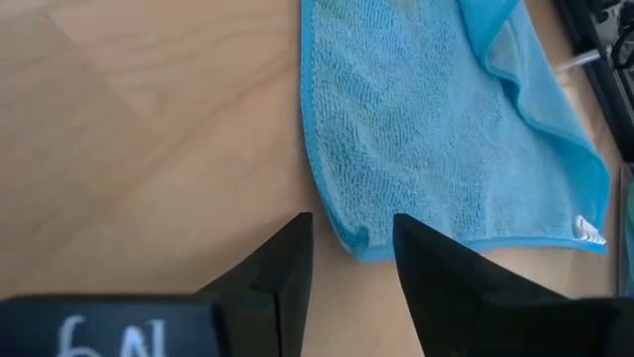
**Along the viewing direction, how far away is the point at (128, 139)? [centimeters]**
7.9 cm

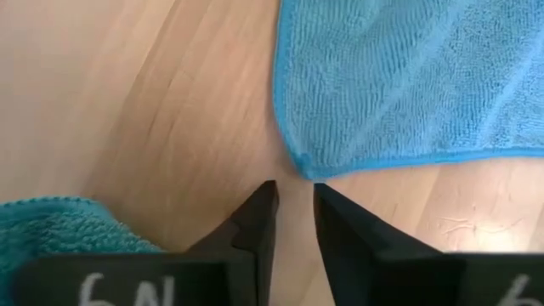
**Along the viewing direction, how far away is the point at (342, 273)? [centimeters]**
8.5 cm

